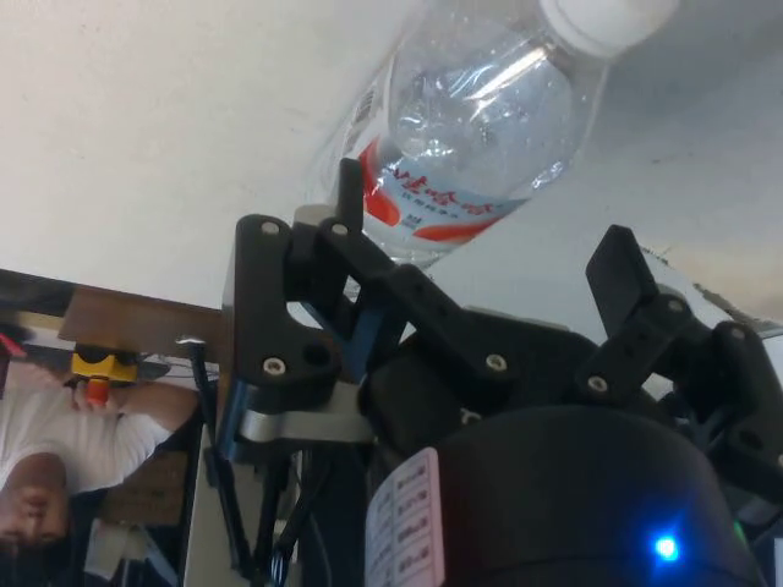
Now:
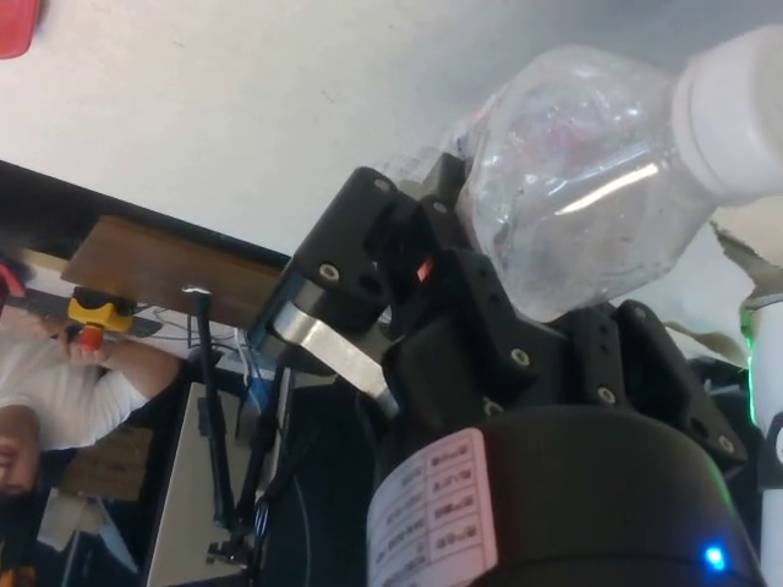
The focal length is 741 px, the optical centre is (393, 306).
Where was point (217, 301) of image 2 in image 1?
[211, 349]
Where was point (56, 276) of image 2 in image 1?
[54, 335]
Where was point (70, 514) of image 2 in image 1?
[115, 543]
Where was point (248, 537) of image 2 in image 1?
[268, 585]
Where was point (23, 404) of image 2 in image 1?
[47, 451]
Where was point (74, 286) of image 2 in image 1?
[73, 343]
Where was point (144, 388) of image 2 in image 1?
[166, 422]
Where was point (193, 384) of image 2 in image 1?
[204, 427]
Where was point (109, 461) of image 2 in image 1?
[147, 488]
